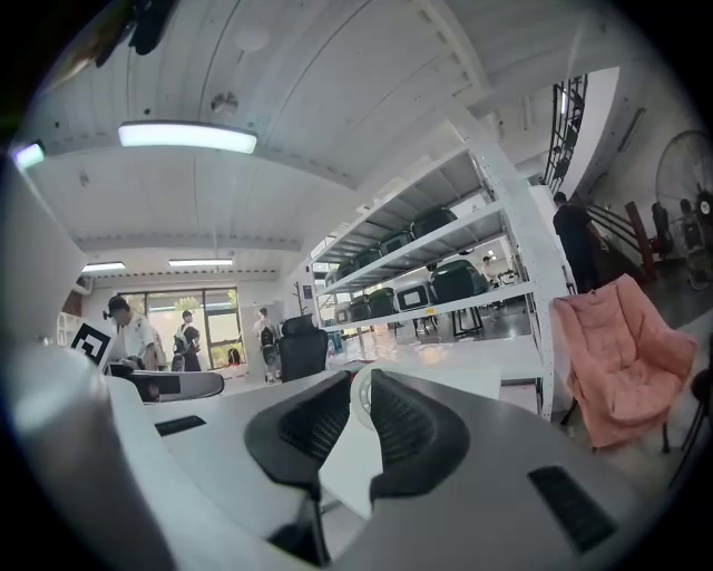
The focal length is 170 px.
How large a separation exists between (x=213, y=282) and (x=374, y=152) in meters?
4.942

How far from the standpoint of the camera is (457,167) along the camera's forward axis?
95.6 centimetres

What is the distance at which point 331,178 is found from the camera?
6.608 ft

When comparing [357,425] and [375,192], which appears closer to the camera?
[357,425]

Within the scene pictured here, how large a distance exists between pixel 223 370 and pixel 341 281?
408.7 cm

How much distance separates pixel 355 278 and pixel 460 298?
89.0 cm

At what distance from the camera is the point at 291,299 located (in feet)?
16.268

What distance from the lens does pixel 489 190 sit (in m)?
1.135

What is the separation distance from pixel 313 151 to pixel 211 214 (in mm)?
1906

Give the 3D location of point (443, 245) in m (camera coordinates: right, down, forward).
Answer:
(0.694, -0.330, 1.252)

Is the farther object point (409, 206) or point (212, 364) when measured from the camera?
point (212, 364)

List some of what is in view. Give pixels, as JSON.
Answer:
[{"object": "tape", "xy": [359, 404]}]

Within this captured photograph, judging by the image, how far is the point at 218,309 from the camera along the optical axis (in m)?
3.923

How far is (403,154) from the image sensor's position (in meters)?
1.695

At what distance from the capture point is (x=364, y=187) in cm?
220.4

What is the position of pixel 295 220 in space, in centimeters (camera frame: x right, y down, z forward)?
(-115.2, -124.3, 292.4)

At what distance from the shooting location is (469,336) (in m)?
2.839

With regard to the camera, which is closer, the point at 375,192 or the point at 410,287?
the point at 410,287
